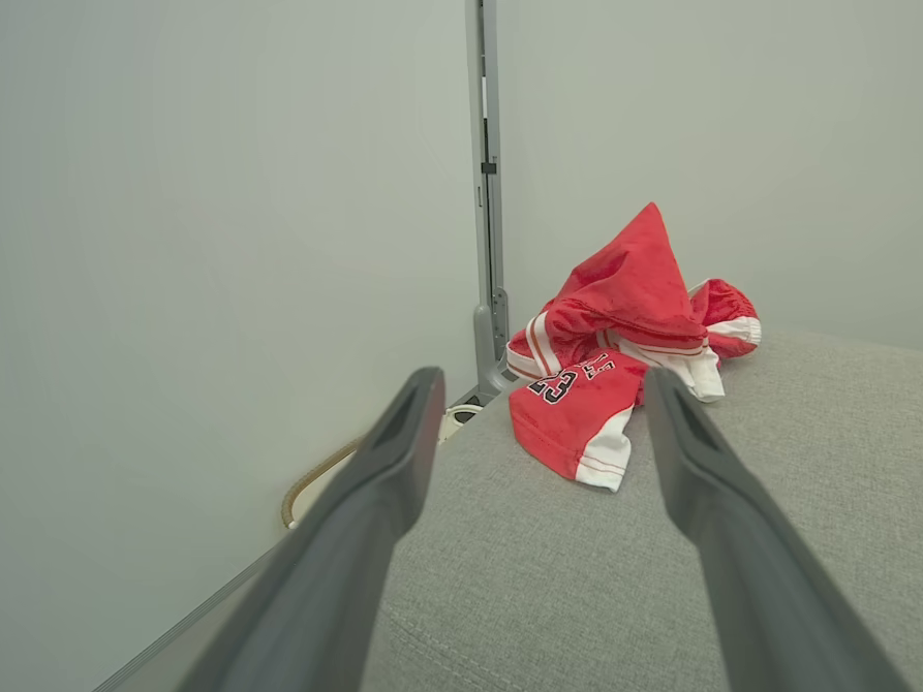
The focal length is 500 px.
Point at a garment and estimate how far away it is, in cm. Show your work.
Position in the image: (625, 323)
Endpoints: (528, 450), (692, 288)
Apparent size = sqrt((692 - 528)^2 + (450 - 288)^2) = 231 px
Physical size: about 17.6 cm
Depth = focal length * physical size / apparent size = 500 * 17.6 / 231 = 38.1 cm
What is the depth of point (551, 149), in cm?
90.2
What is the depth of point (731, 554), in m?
0.068
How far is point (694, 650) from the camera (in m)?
0.236
